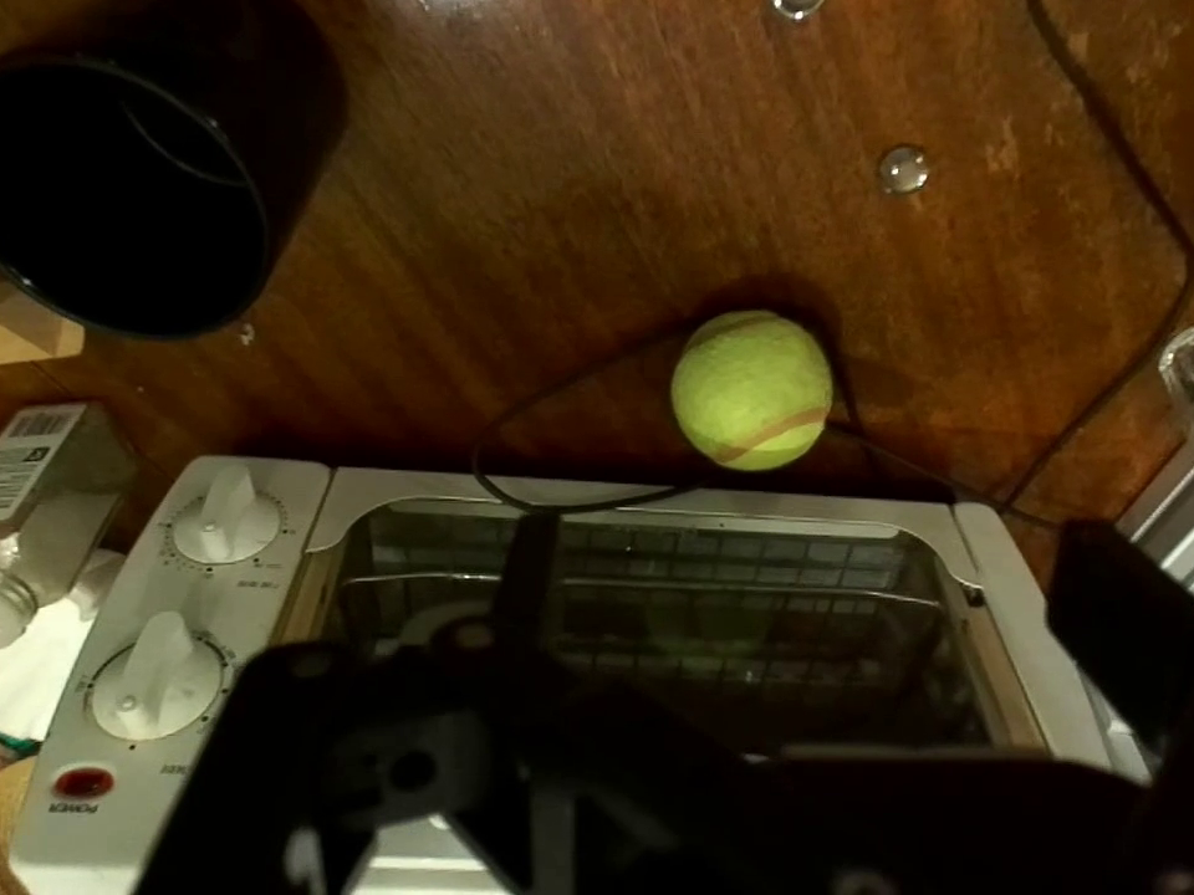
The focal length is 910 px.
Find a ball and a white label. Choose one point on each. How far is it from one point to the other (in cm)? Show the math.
Ball: pixel (754, 383), depth: about 33.9 cm
White label: pixel (3, 480), depth: about 36.1 cm
Gap in the image plane: about 29.6 cm
Depth gap = 36.1 - 33.9 = 2.2 cm
Total distance = sqrt(gap in the image plane^2 + depth gap^2) = sqrt(29.6^2 + 2.2^2) = 29.7 cm
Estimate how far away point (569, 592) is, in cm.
41.0
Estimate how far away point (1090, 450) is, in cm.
43.8
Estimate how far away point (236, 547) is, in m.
0.35
